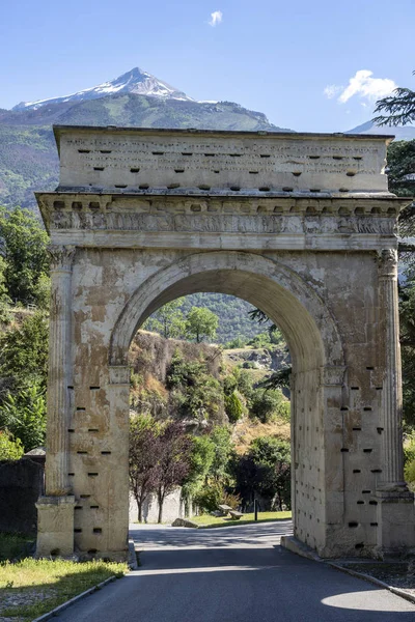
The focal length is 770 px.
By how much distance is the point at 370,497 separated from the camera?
52.6 feet

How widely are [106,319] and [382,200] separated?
252 inches

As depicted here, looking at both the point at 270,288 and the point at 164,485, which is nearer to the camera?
the point at 270,288

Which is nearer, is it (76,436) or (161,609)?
(161,609)

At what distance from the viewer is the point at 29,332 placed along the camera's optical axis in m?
37.7

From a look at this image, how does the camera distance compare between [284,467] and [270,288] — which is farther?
[284,467]

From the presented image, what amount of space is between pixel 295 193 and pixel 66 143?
5.03 metres

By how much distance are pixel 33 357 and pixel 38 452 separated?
16.9 m

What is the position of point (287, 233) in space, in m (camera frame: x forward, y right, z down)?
(16.50, 1.71, -1.65)

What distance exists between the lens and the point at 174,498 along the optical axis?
135 feet

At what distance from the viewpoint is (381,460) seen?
16.1 meters

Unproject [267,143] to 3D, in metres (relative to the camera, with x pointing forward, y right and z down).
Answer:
(17.00, 1.31, -3.68)

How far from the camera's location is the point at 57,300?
15922mm

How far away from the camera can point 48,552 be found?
15016 mm

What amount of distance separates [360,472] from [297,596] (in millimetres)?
5373

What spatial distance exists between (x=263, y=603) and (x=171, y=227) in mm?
8281

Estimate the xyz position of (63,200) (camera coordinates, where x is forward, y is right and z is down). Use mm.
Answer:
(16000, -2971, -2285)

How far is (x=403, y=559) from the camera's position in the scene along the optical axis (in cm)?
1520

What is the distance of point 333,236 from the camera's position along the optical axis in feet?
54.3

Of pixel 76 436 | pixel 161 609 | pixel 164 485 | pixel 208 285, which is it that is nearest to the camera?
pixel 161 609

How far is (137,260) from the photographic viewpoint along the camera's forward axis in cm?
1631

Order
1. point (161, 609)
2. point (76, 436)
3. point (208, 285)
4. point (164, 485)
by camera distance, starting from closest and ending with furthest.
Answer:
point (161, 609)
point (76, 436)
point (208, 285)
point (164, 485)

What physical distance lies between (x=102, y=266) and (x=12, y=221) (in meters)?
43.4
